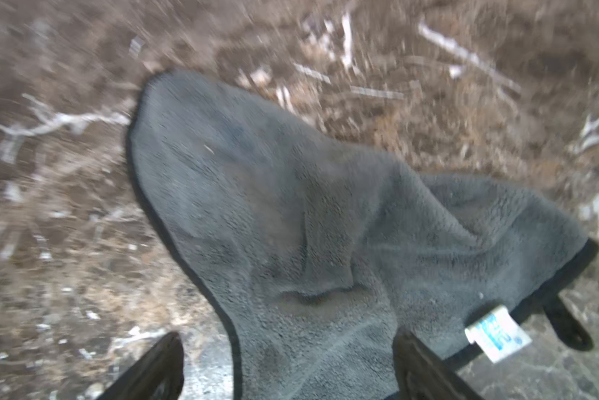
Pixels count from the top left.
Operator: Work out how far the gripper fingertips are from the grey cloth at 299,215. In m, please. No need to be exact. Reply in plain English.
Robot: The gap from the gripper tips to the grey cloth at 299,215 is around 0.08 metres.
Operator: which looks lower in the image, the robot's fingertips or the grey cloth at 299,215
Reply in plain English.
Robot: The robot's fingertips are lower in the image.
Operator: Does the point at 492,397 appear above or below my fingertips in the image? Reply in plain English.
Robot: In the image, the point at 492,397 is below the fingertips.
